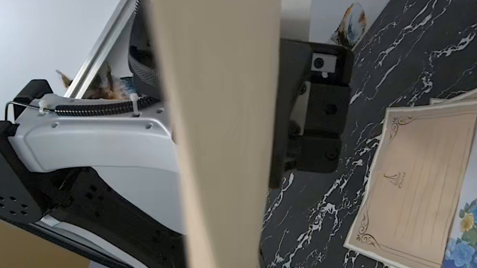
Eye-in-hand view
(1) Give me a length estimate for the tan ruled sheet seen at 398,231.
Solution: 187 mm
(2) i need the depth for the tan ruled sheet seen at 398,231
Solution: 398 mm
